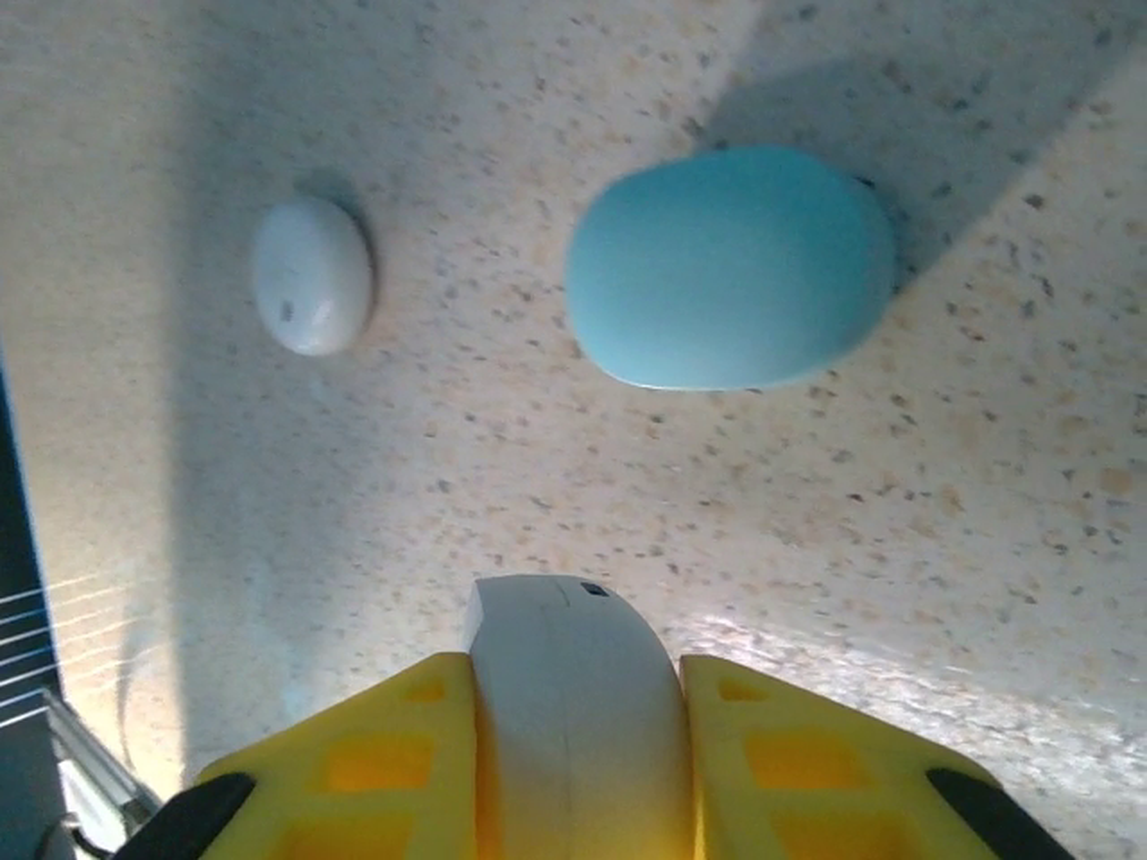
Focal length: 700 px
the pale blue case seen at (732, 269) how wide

Maybe 0.040 metres.

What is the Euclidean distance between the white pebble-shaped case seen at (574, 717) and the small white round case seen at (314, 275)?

Best guess: 0.170 metres.

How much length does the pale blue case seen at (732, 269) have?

About 0.060 metres.

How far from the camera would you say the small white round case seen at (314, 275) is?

Around 0.207 metres.

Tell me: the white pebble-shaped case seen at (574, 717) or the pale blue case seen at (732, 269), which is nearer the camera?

The closer one is the white pebble-shaped case.

